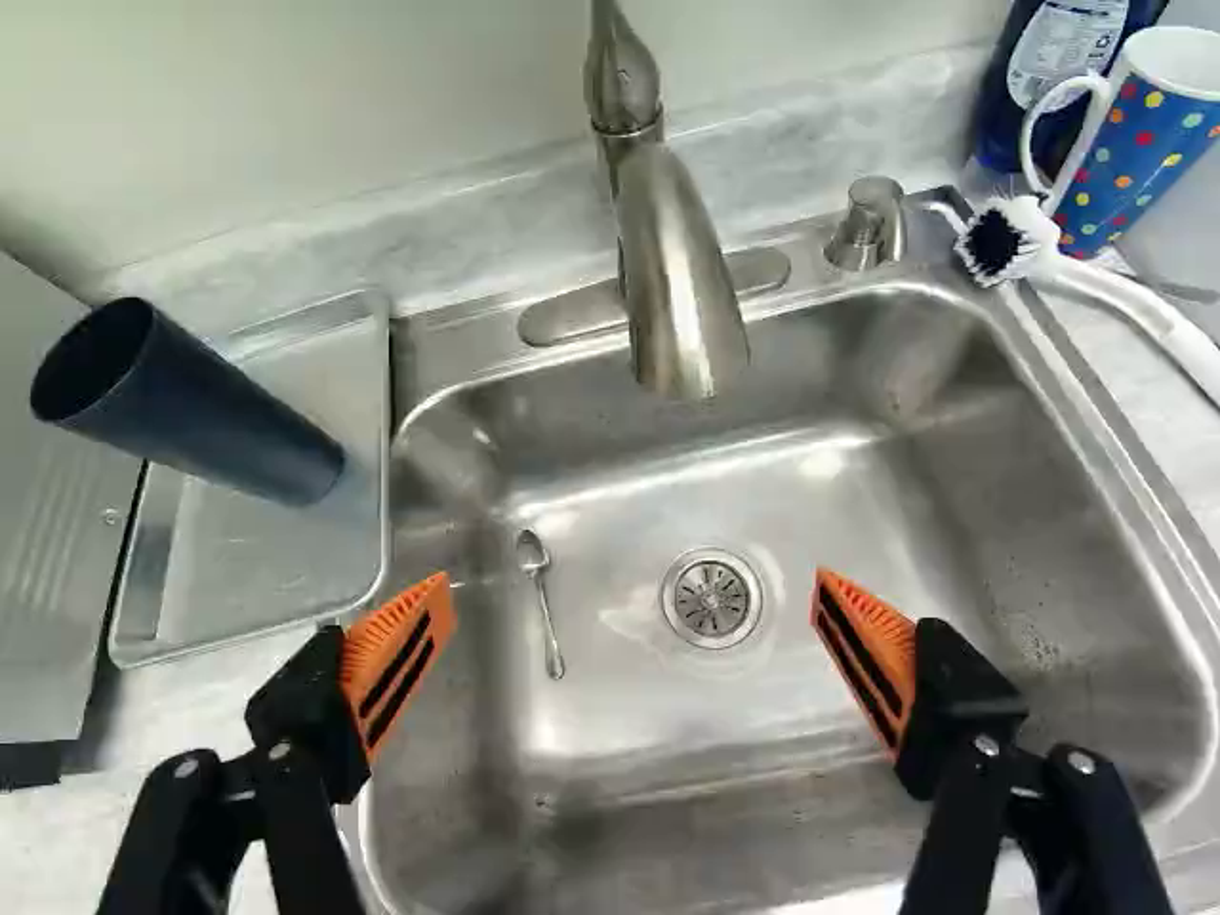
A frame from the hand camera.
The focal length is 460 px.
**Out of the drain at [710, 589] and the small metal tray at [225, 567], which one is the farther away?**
The drain.

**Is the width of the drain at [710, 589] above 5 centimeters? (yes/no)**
Yes.

